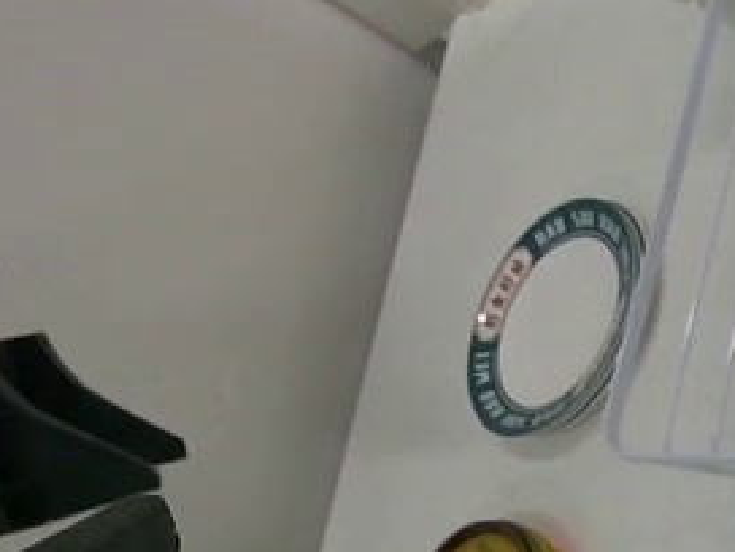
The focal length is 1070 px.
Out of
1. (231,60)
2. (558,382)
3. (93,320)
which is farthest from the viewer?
(231,60)

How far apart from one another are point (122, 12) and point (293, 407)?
41.5cm

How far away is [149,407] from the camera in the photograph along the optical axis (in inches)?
40.14

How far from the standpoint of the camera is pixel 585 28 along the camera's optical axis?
35.84 inches

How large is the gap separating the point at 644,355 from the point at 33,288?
1.861 feet

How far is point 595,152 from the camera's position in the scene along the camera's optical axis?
2.686 feet

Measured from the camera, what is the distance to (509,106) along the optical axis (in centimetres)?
97.6

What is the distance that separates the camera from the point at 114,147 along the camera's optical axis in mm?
1057

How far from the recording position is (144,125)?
1.078 metres

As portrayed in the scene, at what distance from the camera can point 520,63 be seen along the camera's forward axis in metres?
0.987

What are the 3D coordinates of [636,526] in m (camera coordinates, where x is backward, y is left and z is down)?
(-0.621, -0.162, 0.150)

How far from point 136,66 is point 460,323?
42.4cm

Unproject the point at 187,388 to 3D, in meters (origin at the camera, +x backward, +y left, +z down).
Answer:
(-1.041, 0.168, 0.108)

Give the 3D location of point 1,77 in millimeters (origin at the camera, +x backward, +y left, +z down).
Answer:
(-1018, 321, -174)

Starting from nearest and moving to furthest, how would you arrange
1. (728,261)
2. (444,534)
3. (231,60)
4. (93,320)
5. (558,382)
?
(728,261)
(558,382)
(444,534)
(93,320)
(231,60)

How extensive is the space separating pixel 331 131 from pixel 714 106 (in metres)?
0.546

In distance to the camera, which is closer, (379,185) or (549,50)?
(549,50)

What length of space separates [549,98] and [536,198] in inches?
3.97

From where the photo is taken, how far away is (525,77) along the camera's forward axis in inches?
38.08

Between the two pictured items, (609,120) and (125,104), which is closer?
(609,120)

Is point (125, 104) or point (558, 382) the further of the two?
point (125, 104)

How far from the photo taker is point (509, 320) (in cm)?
81.5

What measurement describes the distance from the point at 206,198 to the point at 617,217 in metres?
0.491
